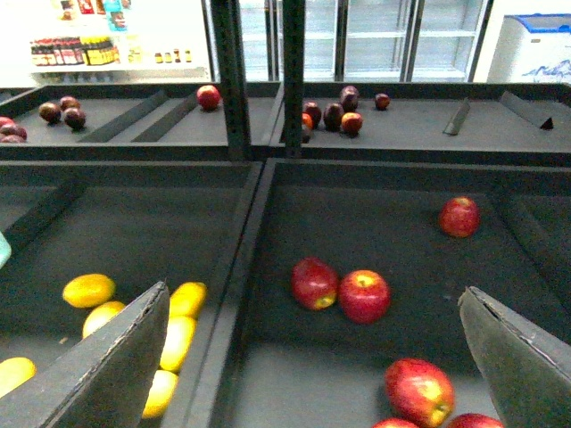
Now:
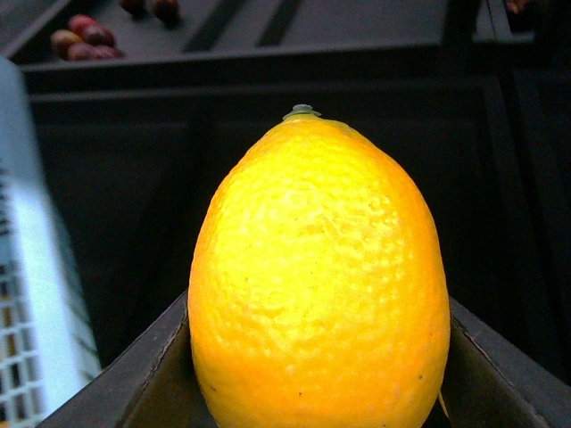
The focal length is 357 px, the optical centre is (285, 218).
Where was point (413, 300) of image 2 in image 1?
moved
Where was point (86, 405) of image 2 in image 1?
on the gripper
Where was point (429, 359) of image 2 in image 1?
moved
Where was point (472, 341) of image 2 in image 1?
on the gripper
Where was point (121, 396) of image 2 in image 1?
on the gripper
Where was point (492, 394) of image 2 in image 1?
on the gripper
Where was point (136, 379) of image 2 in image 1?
on the gripper
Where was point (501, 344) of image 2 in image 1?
on the gripper
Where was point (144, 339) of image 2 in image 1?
on the gripper
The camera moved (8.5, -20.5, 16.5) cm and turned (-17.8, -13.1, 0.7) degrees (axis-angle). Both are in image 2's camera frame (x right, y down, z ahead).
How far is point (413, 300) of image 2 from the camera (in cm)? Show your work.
In image 1: it moved, so can't triangulate
Depth ≈ 6.5 cm
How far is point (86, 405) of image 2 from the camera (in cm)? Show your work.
In image 1: it moves with the camera, so can't triangulate
Depth ≈ 5.9 cm
